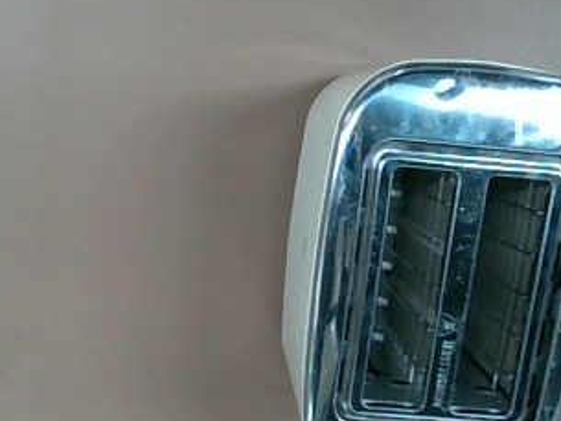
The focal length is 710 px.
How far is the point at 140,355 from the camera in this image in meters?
0.575

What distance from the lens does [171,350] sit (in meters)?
0.576

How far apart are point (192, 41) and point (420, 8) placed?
172mm

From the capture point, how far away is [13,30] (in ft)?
1.737

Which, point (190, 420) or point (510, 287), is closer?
point (510, 287)

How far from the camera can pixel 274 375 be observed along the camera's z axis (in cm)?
58.7

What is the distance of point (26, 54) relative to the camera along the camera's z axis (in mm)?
533

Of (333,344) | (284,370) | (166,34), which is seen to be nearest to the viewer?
(333,344)

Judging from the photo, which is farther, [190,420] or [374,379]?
[190,420]

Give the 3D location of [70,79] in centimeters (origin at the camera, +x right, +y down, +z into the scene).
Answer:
(-16.0, -9.9, 53.8)

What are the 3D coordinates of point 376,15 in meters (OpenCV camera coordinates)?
(0.070, -0.145, 0.549)

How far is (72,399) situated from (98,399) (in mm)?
22

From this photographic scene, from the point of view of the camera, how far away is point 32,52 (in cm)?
53.3

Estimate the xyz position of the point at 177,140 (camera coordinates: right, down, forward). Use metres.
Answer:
(-0.080, -0.054, 0.551)

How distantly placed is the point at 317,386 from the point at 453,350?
0.078 m

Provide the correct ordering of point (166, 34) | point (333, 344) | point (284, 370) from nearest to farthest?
point (333, 344), point (166, 34), point (284, 370)

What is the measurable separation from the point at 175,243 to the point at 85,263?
7.5 cm

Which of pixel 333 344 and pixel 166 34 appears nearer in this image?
pixel 333 344

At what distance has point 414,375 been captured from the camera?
16.65 inches

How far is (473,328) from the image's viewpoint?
1.420 ft

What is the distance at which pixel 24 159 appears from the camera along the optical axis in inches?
21.42

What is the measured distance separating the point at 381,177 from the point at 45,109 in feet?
0.944

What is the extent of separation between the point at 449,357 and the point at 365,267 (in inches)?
2.84
